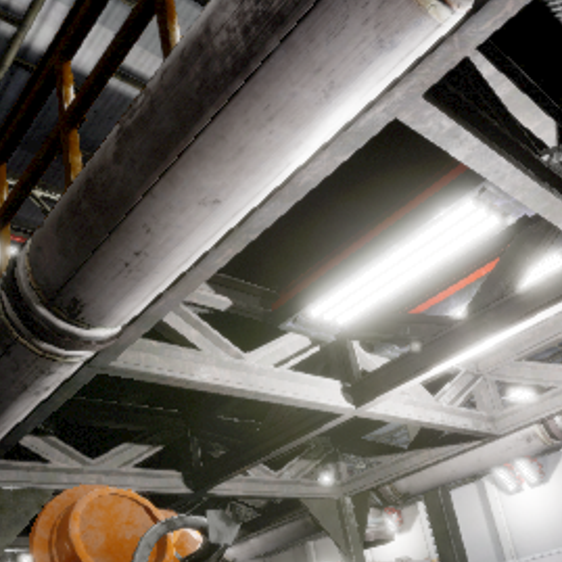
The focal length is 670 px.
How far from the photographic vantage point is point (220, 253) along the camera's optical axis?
109 inches

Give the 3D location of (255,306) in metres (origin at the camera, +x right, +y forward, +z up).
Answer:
(-0.16, 4.44, -0.20)

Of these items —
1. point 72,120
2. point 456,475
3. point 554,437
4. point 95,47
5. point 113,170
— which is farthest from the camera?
point 95,47

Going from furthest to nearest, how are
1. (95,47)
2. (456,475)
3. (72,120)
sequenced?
(95,47), (456,475), (72,120)

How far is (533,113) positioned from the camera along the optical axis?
335cm

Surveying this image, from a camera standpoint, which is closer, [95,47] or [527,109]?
[527,109]

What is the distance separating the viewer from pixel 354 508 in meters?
6.93

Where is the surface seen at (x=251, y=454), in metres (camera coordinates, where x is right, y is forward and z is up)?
(-0.24, 5.35, -1.45)

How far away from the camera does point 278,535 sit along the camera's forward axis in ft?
25.7

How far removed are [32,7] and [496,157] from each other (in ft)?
23.7

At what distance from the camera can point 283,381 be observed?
430 cm

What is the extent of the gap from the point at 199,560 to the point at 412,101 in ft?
5.27

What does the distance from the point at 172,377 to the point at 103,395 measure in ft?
7.19

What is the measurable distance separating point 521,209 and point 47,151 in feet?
9.07

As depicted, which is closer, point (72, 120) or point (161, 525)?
point (161, 525)

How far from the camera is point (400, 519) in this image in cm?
3180

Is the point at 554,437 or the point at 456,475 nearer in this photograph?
the point at 554,437

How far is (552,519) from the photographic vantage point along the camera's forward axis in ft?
85.6

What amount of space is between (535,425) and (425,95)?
4361 mm

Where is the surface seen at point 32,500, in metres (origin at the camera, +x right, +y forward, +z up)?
(-1.86, 4.80, -1.65)

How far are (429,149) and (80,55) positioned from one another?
652cm

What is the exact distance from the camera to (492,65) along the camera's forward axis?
120 inches

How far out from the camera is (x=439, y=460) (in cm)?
629
